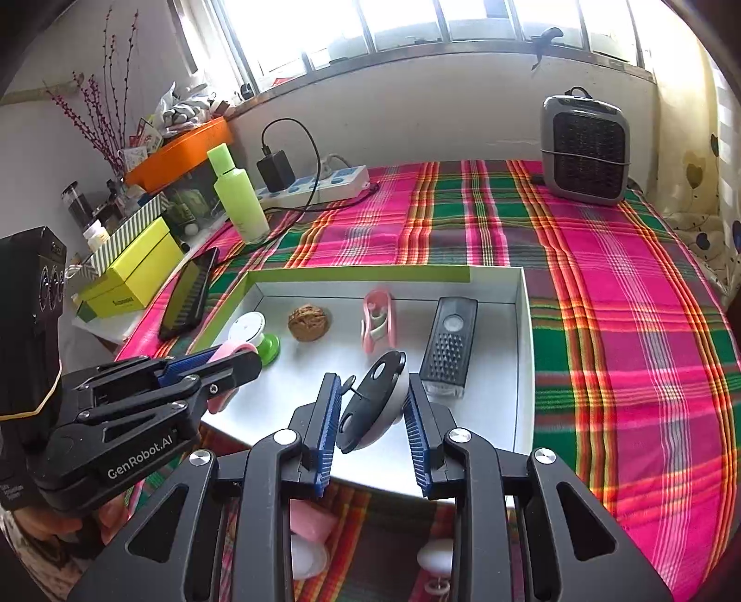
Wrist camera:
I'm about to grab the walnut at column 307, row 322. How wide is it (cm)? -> 3.0cm
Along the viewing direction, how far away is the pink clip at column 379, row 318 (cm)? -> 19.9cm
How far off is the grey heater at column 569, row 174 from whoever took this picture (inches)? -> 9.5in
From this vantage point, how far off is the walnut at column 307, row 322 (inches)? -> 8.3in
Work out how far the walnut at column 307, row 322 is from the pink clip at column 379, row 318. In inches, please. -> 2.1in
